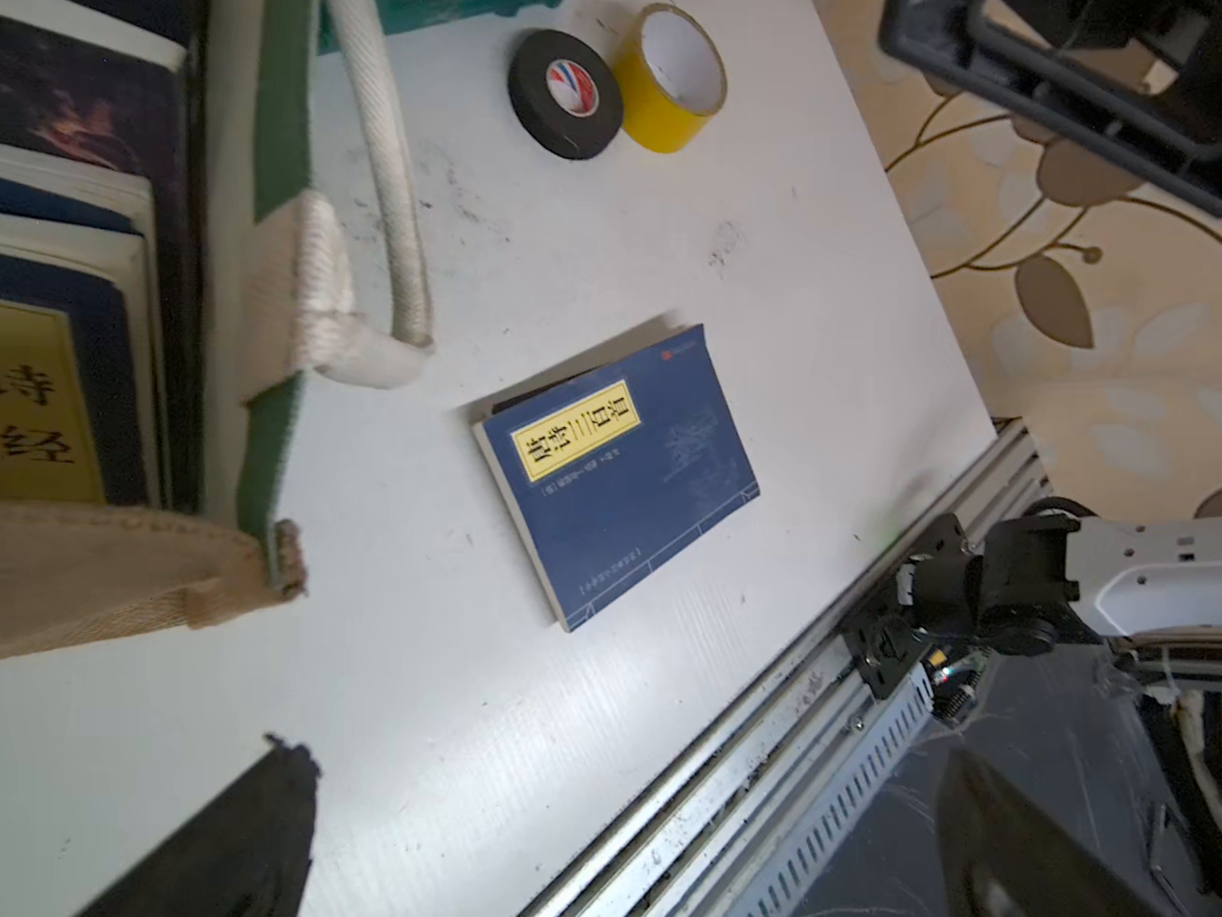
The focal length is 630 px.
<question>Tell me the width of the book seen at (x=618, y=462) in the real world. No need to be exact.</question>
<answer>About 13cm across.</answer>
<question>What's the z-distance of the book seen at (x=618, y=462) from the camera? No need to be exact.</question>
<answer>The camera is 40cm from the book seen at (x=618, y=462).</answer>
